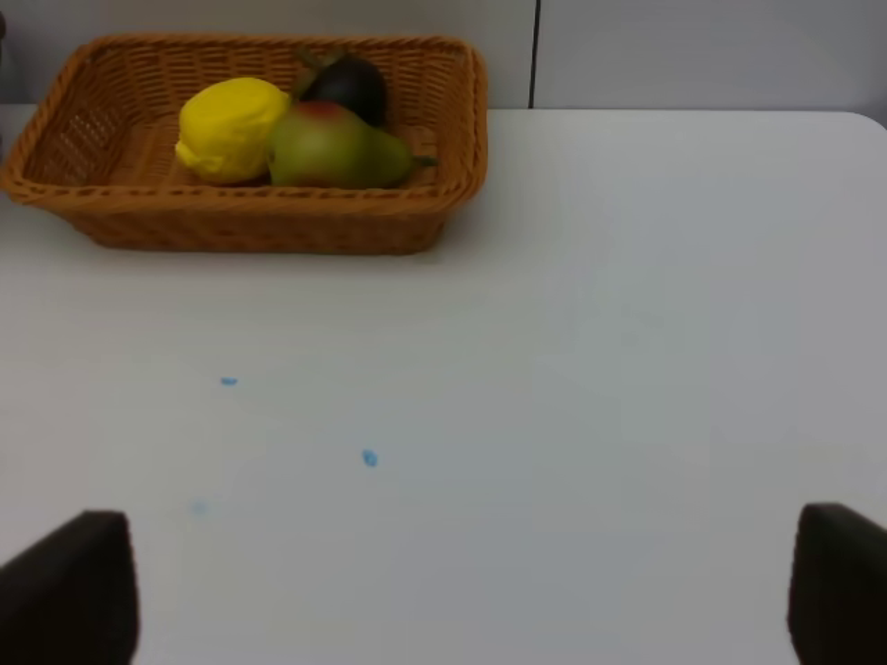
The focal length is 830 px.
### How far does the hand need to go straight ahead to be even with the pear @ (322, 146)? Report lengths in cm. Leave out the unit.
41.5

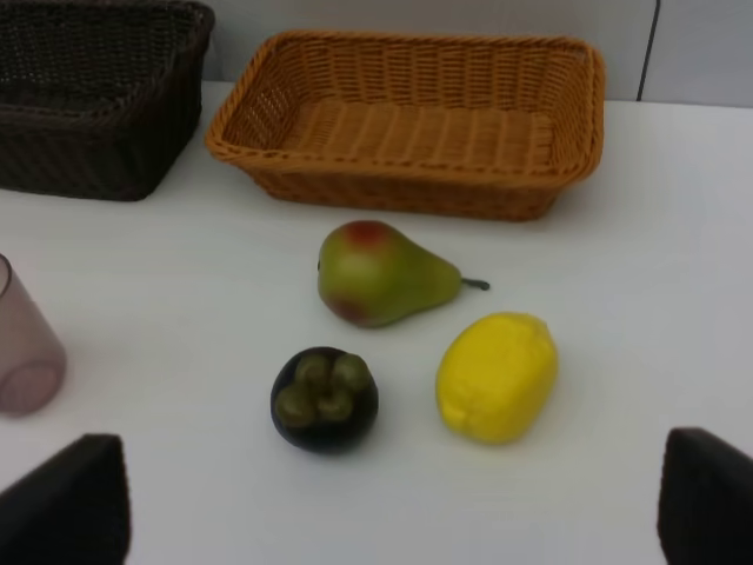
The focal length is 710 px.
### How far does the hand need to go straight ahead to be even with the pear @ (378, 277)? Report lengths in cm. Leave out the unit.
32.1

